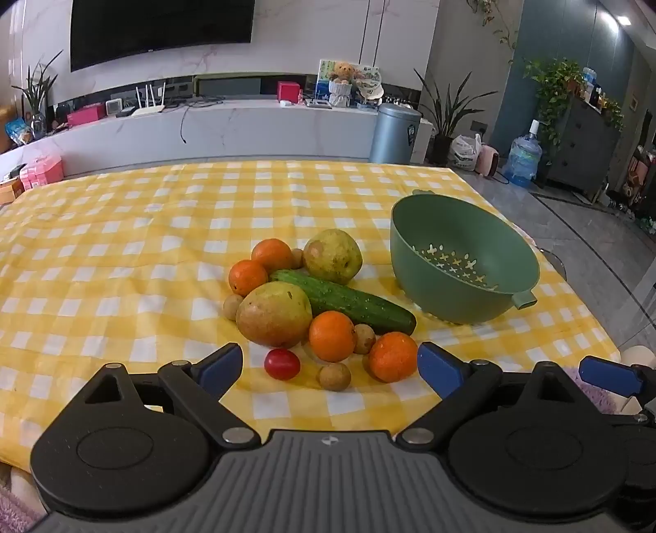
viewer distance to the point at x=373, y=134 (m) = 1.77
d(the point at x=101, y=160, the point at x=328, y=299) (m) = 2.01
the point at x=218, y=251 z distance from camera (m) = 0.38
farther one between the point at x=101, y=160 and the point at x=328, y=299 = point at x=101, y=160
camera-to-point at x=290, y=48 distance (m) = 1.53
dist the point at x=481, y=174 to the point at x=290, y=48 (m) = 1.65
